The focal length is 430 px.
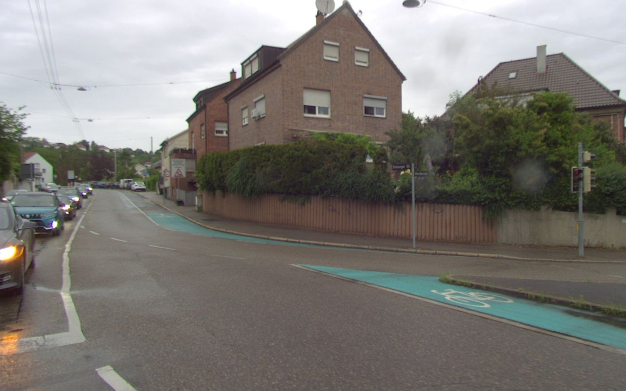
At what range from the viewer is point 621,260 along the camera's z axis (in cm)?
1431

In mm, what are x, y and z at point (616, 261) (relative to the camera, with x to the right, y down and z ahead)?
(10250, 2173, 13868)

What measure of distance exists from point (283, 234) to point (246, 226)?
4070mm

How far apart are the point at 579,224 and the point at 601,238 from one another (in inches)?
48.5

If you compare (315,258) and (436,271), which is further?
(315,258)

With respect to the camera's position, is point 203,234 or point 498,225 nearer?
point 498,225

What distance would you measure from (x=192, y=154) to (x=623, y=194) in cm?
3671

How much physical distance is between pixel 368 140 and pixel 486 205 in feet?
27.2

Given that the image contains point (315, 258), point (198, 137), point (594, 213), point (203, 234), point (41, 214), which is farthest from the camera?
point (198, 137)

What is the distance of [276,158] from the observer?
21.5m

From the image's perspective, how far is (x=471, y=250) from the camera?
15691mm

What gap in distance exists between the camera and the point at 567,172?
56.1 ft

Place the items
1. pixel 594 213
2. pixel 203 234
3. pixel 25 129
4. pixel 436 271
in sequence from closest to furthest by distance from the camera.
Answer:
pixel 436 271, pixel 594 213, pixel 203 234, pixel 25 129

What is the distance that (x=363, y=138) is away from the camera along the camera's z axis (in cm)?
2348

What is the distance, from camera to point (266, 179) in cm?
2201

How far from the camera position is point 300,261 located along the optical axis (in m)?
11.9

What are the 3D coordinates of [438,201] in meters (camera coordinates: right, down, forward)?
(5.41, 0.25, 18.23)

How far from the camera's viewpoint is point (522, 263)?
13.0 metres

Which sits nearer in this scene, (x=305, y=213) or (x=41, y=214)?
(x=41, y=214)

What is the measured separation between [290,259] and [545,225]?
1159 centimetres

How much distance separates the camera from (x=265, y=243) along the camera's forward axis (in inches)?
693

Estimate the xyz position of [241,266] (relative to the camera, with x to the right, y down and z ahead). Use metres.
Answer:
(-1.69, 1.67, 10.57)

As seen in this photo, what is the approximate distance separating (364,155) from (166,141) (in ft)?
128
